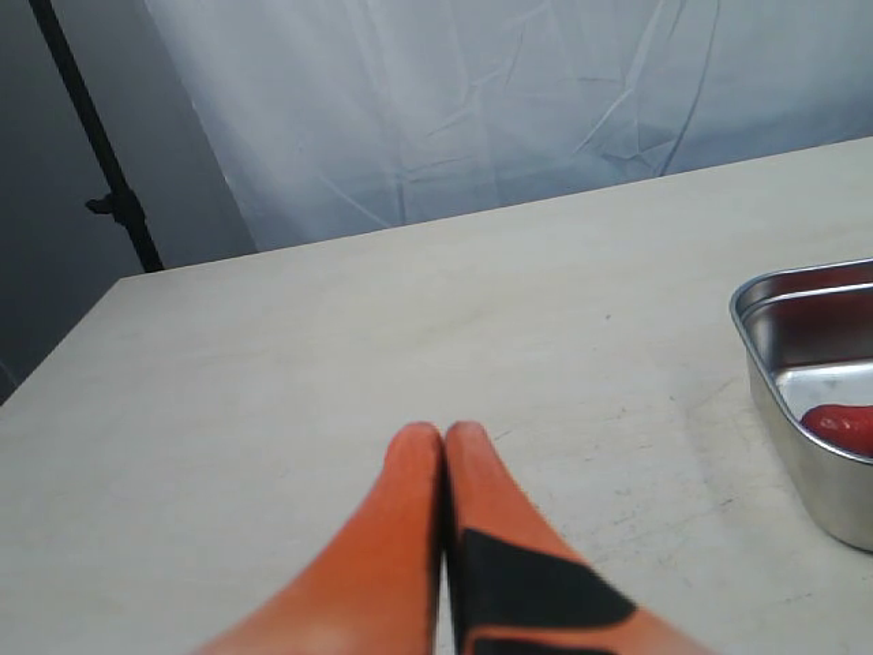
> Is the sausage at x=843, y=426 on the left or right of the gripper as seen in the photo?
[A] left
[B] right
B
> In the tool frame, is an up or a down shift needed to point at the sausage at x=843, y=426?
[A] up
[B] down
B
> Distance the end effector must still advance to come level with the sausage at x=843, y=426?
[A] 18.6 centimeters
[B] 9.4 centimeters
A
